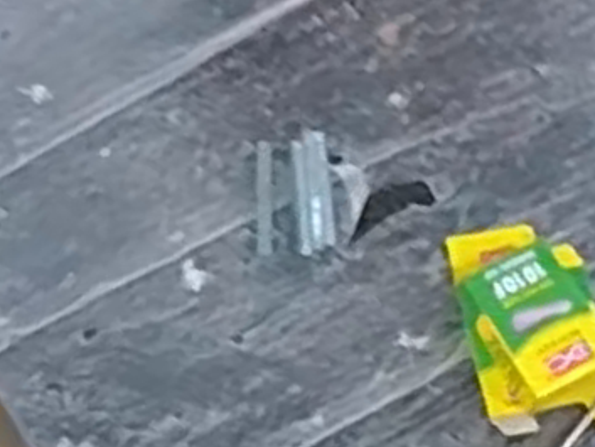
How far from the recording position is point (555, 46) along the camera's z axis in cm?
105.2

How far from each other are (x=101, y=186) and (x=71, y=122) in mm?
66

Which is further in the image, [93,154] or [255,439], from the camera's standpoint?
[93,154]

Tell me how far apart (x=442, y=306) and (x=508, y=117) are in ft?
0.60

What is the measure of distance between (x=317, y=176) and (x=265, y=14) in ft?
0.54

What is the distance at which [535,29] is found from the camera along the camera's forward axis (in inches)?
41.60

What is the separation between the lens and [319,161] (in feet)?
3.26

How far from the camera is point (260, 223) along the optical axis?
0.97 m

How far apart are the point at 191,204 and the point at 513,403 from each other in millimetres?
299

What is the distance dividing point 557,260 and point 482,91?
17.0cm

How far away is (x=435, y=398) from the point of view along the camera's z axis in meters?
0.91

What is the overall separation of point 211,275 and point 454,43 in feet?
0.97

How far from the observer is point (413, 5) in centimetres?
106.2

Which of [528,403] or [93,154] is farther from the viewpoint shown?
[93,154]

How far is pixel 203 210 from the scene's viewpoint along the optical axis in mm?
973

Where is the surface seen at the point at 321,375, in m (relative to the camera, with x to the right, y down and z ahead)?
(0.018, 0.116, 0.920)

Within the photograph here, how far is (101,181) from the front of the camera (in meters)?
0.98

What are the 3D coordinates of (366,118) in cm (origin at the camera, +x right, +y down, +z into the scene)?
(5.7, -8.6, 101.2)

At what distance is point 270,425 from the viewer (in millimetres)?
899

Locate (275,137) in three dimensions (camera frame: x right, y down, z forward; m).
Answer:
(-0.018, -0.070, 1.000)
